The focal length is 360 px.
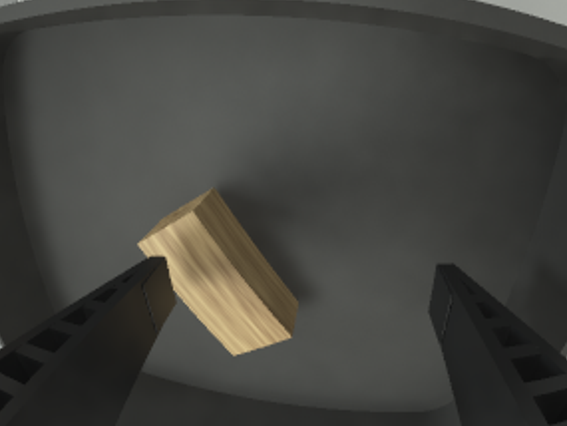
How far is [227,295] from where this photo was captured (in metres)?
0.11

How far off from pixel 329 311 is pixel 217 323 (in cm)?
4.2

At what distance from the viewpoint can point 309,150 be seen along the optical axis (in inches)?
4.20

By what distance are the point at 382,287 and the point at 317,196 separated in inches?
1.68

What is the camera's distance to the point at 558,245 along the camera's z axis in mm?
89

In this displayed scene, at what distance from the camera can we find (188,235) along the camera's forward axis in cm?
10.5

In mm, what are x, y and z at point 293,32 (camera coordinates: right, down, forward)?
(2, -51, 92)

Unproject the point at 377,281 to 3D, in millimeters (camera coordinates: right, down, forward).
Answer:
(33, 25, 124)

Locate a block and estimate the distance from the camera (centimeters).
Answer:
[223, 275], 11.0 centimeters

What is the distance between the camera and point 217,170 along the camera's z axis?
11.5 centimetres

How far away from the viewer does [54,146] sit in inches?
4.85

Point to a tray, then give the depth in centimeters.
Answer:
[309, 184], 11.2 centimeters

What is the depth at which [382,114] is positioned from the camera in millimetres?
98

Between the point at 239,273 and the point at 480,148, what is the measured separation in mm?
83

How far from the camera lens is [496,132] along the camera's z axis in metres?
0.09
